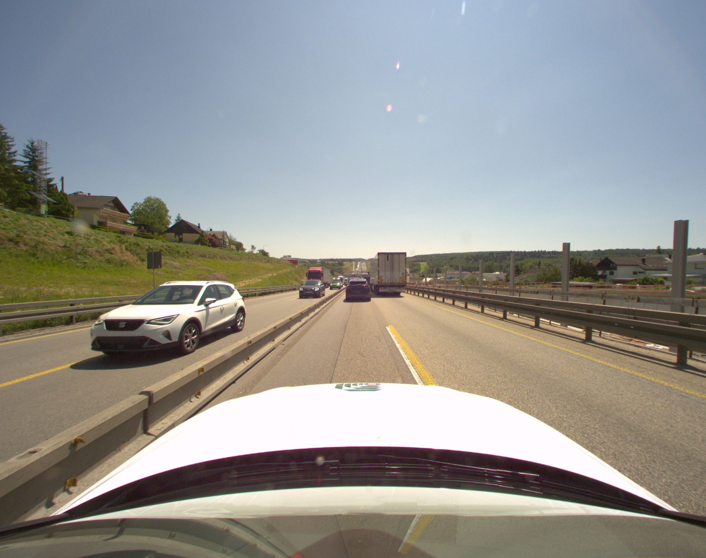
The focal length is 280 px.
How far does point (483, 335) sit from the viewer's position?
24.5 ft

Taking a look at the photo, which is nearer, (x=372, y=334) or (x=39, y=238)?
(x=372, y=334)

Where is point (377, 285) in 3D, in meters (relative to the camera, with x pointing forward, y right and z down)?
(27.56, 2.49, 0.64)

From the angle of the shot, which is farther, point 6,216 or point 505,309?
point 6,216

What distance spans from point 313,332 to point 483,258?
2063cm

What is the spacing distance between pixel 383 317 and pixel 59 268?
3362 cm

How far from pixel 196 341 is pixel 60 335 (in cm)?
522

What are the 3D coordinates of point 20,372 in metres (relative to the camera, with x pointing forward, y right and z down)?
(4.84, -5.73, 1.59)

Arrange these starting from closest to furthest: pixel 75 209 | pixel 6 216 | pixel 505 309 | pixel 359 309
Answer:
pixel 505 309 < pixel 359 309 < pixel 6 216 < pixel 75 209

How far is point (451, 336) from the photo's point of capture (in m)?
7.16

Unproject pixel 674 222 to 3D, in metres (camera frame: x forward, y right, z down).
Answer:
(9.24, 10.77, -1.87)

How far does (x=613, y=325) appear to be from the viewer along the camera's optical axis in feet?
19.6

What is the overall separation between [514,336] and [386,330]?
3.33 meters

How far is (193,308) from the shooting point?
20.7 feet

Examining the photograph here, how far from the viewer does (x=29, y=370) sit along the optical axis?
4910 mm

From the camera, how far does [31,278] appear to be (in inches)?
834

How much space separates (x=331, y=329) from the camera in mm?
8643

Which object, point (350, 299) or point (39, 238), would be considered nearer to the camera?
point (350, 299)

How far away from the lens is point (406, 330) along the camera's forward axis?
8.19 meters

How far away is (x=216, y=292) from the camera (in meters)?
7.38

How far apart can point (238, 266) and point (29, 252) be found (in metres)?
41.7

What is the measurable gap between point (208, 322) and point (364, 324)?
4.75 m

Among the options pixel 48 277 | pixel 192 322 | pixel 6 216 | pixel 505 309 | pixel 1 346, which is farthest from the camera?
pixel 6 216
